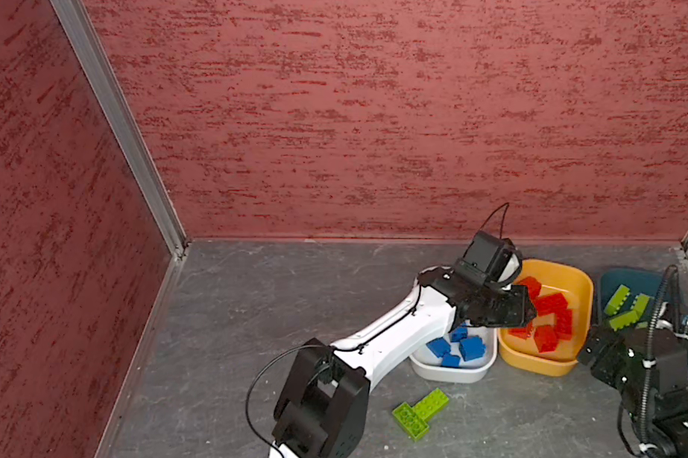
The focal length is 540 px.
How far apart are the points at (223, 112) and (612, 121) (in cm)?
73.6
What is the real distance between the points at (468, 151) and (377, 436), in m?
0.577
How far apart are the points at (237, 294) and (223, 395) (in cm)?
24.6
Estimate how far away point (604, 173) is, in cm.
112.4
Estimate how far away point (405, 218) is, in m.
1.225
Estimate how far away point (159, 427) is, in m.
0.944
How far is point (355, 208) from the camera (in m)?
1.188
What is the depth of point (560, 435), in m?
0.949
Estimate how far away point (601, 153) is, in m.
1.083
